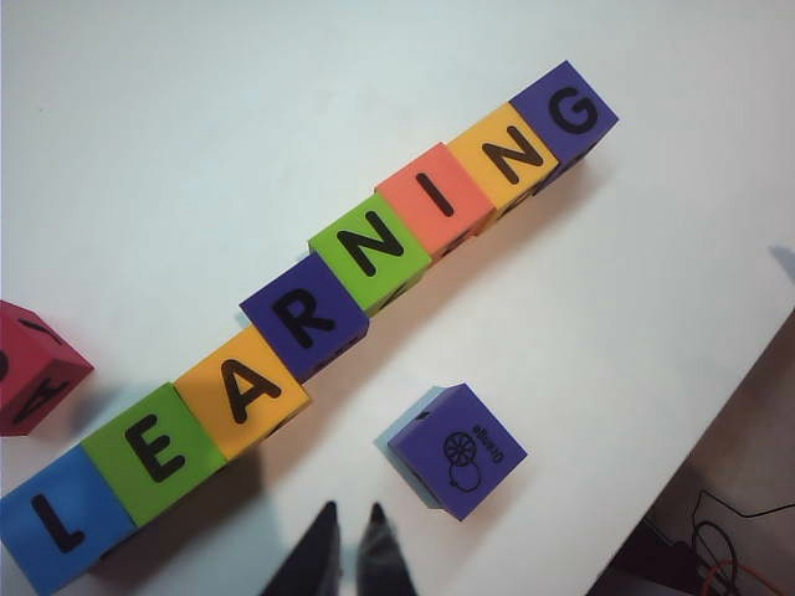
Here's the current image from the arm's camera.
> Does the width of the purple block located at (456, 447) exceed 3 cm?
yes
> How far does the yellow block located at (241, 391) lie from the point of view of this shot? (in cm) Number only.
28.9
> Give an estimate of the distance between the red block located at (42, 366) and the yellow block located at (241, 391). (in cm) Number only.
9.7
